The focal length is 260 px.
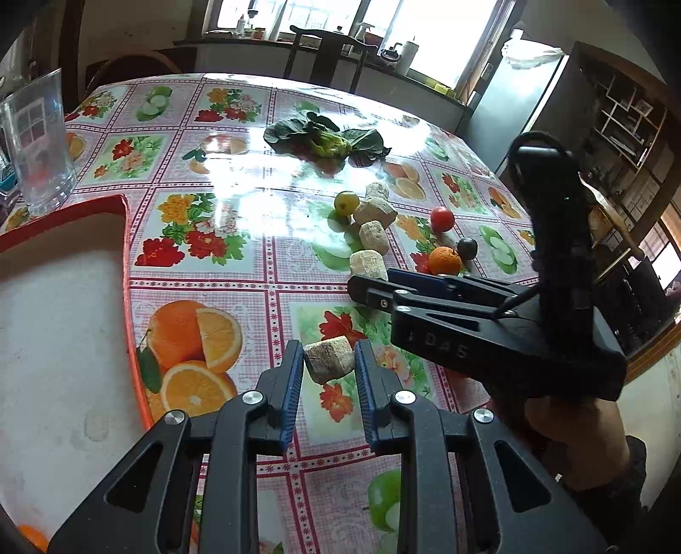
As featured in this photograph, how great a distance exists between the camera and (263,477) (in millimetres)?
111

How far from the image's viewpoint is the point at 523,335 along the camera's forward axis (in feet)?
0.281

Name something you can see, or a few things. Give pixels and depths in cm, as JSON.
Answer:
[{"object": "red tray", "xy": [128, 264], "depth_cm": 13.3}, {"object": "small pale chunk", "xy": [329, 359], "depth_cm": 11.6}, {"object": "greens", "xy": [328, 139], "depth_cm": 30.0}]

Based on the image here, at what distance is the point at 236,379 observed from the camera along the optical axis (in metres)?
0.143

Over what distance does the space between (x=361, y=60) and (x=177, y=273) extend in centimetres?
148.1

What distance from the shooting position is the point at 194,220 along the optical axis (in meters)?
0.204

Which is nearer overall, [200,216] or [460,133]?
[200,216]

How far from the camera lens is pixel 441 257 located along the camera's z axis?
0.234 m

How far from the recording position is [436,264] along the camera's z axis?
23.7 centimetres

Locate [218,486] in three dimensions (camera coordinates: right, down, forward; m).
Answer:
(-0.025, 0.048, 0.043)

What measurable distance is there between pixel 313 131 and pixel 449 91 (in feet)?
5.329

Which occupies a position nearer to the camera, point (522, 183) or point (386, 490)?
point (522, 183)

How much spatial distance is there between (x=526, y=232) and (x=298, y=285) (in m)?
0.419

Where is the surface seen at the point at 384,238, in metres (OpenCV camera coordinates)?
(0.051, -0.037, 0.226)

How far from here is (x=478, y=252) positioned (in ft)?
0.999

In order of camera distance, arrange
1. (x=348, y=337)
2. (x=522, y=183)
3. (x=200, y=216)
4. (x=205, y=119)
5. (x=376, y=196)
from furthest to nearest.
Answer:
1. (x=205, y=119)
2. (x=376, y=196)
3. (x=200, y=216)
4. (x=348, y=337)
5. (x=522, y=183)

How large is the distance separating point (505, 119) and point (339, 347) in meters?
1.693

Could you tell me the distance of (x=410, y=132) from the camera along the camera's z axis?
43.6cm
